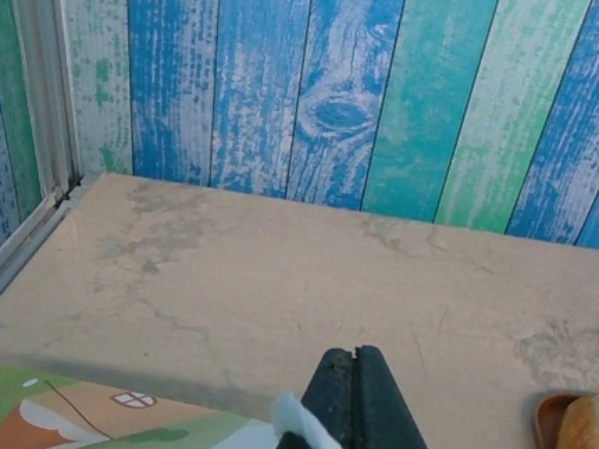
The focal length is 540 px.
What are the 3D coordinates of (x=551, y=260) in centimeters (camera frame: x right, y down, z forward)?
(29.8, 4.3, 62.3)

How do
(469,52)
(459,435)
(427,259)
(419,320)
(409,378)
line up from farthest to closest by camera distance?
(427,259)
(469,52)
(419,320)
(409,378)
(459,435)

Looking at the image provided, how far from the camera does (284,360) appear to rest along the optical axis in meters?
0.471

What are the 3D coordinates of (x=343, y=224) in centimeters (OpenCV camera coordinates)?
(5.3, 0.0, 63.5)

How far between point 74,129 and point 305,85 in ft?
0.921

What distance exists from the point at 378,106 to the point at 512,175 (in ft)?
0.610

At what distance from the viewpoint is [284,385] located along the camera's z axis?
1.476 ft

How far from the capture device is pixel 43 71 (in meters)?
0.590

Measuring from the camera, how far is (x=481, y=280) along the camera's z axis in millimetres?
581

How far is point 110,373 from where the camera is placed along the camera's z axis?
0.444 m

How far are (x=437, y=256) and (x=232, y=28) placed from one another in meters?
0.335

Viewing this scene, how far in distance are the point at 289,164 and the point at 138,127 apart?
0.183 m

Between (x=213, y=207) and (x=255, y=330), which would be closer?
(x=255, y=330)

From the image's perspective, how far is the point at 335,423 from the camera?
0.232 ft

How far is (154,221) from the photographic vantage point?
60.2 cm

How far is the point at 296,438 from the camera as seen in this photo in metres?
0.067

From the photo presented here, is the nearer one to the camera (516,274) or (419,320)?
(419,320)

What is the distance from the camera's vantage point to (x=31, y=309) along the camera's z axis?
488mm

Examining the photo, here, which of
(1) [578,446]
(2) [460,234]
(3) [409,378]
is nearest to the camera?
(1) [578,446]

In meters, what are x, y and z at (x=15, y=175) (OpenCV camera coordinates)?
(-0.305, -0.053, 0.609)

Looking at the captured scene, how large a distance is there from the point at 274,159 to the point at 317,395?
59.1 centimetres

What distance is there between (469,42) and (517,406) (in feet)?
1.190

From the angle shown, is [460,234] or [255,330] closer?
[255,330]
